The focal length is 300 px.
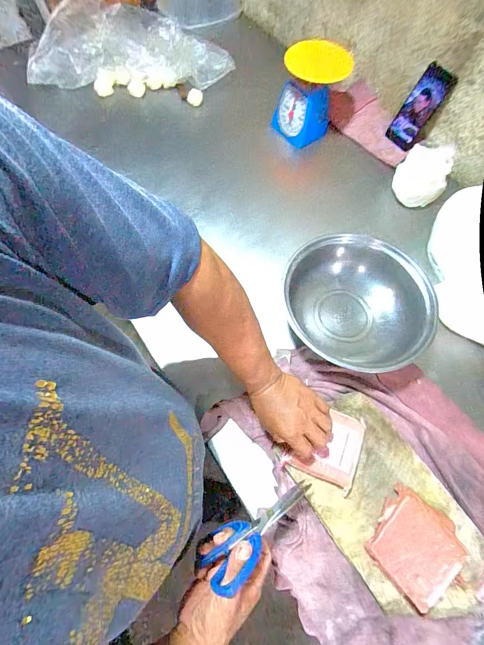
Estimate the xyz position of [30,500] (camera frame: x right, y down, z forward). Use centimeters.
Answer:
(-10.9, 9.2, 15.6)

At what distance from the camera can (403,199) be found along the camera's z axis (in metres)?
0.720

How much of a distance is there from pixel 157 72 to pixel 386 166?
0.715 meters

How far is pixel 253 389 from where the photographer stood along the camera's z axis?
1.427 ft

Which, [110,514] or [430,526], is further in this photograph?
[430,526]

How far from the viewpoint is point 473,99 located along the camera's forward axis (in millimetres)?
664

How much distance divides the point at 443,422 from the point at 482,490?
0.114 metres

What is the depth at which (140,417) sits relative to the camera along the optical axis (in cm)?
25.0

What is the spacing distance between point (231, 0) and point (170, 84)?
0.345 meters

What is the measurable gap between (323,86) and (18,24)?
79.28 inches

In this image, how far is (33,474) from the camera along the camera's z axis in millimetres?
158

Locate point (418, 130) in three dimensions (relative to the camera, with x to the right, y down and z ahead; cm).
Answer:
(44.5, -48.6, 76.2)

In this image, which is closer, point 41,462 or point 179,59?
point 41,462

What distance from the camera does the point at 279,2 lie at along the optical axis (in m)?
0.947

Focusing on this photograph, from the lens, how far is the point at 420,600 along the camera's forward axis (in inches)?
15.44

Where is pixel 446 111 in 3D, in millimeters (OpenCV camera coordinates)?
(479, -496, 709)

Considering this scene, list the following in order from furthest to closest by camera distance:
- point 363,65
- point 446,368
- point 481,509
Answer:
point 363,65 → point 446,368 → point 481,509

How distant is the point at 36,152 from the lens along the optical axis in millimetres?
167

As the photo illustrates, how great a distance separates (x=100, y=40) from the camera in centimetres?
85.5

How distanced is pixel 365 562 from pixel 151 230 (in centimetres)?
53.5

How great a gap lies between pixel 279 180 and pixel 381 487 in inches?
31.91

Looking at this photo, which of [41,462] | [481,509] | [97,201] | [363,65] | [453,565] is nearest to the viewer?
[41,462]

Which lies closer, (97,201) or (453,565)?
(97,201)
